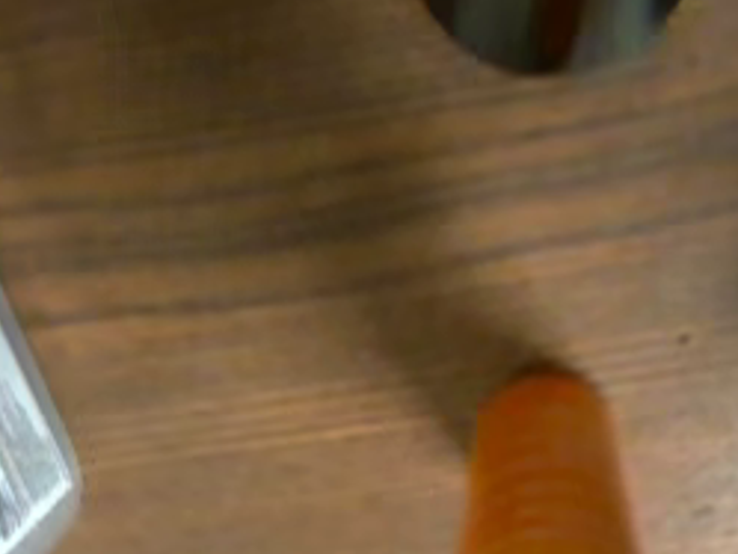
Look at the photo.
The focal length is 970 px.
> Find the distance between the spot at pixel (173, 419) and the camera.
Approx. 0.186 m.
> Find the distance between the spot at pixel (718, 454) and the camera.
Approx. 0.170 m.
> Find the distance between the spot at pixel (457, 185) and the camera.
Approx. 0.168 m.
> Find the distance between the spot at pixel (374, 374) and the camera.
Approx. 0.177 m.
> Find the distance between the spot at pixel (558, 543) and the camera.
Approx. 0.115 m.
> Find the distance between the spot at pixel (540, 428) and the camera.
Approx. 0.151 m.
